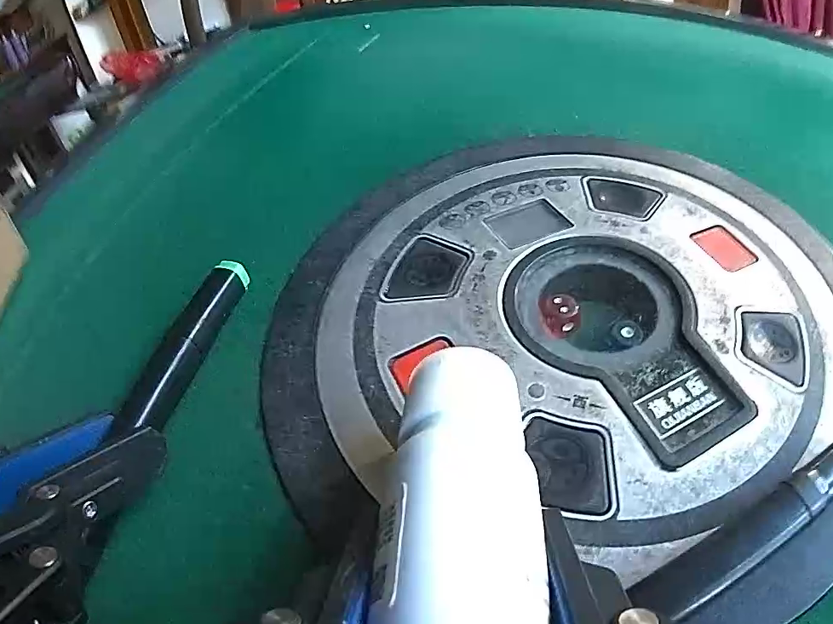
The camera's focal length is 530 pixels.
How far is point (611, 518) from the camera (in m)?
0.131
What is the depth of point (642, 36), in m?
0.334
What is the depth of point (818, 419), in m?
0.138
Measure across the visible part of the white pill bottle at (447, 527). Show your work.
True span ≈ 3.1 cm
Endpoints: (379, 527), (542, 527)
Span in the image = 542 − 379 = 163 px
